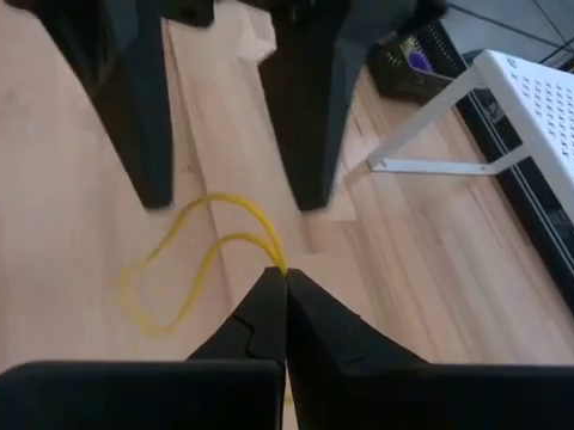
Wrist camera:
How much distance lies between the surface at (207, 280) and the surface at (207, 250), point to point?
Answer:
21 millimeters
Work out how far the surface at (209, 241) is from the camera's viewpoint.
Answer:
260 millimeters
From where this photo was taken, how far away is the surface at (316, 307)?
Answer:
80 millimeters
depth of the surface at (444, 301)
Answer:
349 millimeters
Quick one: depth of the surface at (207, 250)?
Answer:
256 millimeters
